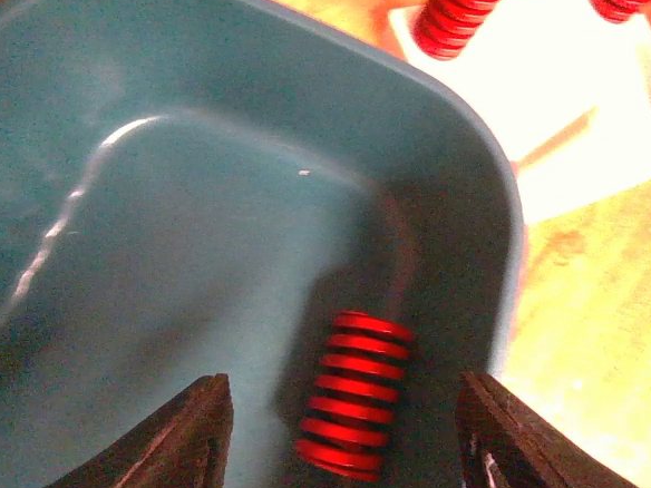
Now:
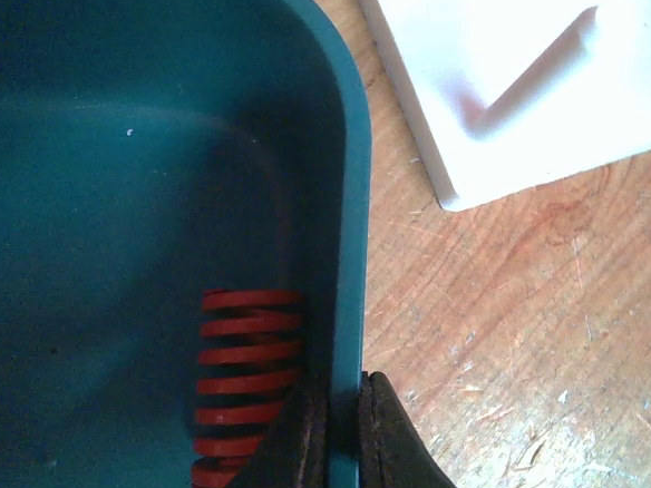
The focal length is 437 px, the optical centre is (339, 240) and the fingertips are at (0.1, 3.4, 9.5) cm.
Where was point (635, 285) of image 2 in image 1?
[621, 294]
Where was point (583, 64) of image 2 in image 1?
[584, 135]
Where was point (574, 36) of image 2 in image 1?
[584, 121]
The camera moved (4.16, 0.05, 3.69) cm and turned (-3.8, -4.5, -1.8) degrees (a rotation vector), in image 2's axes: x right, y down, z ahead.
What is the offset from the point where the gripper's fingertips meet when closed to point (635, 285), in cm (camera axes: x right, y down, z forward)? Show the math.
Match in image 1: (621, 294)
Lens distortion: small
Without the rotation = (621, 294) rotated by (3.8, 4.5, 1.8) degrees = (669, 277)
Parallax in x = 669 - 635 = 34 px
Pixels from centre = 669 - 339 = 330 px
Depth = (focal length × move right - pixels from centre × move ahead) / parallax = (437 × 4.16 - 330 × 3.69) / 34 = (1817.92 - 1217.7) / 34 = 600.22 / 34 = 17.7 cm
Right of the camera ≈ 12.2 cm
Down from the camera ≈ 1.9 cm
Offset = (right, down, depth) - fingertips = (12.2, 1.9, 17.7) - (0.1, 3.4, 9.5) = (12.1, -1.5, 8.2) cm
If I closed now, would that point be between the fingertips? no
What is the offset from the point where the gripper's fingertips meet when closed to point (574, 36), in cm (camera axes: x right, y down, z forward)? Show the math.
Match in image 1: (584, 121)
Lens distortion: small
Without the rotation = (584, 121) rotated by (3.8, 4.5, 1.8) degrees = (642, 91)
Parallax in x = 642 - 574 = 68 px
Pixels from centre = 642 - 339 = 303 px
Depth = (focal length × move right - pixels from centre × move ahead) / parallax = (437 × 4.16 - 303 × 3.69) / 68 = (1817.92 - 1118.07) / 68 = 699.85 / 68 = 10.3 cm
Right of the camera = (x - centre x) × depth / focal length = (574 - 339) × 10.3 / 437 = 5.5 cm
Down from the camera = (y - centre y) × depth / focal length = (36 - 240) × 10.3 / 437 = -4.8 cm
Offset = (right, down, depth) - fingertips = (5.5, -4.8, 10.3) - (0.1, 3.4, 9.5) = (5.4, -8.2, 0.8) cm
If I closed now, would that point be between the fingertips? no
